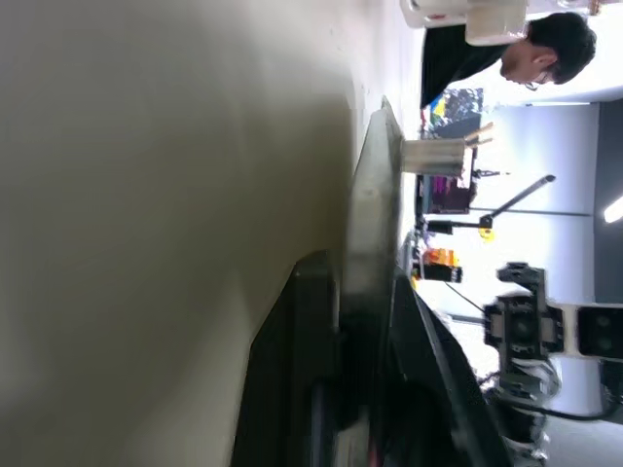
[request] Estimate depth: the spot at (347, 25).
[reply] 167 mm
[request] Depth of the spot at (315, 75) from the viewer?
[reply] 140 mm
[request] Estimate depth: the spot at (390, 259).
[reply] 77 mm
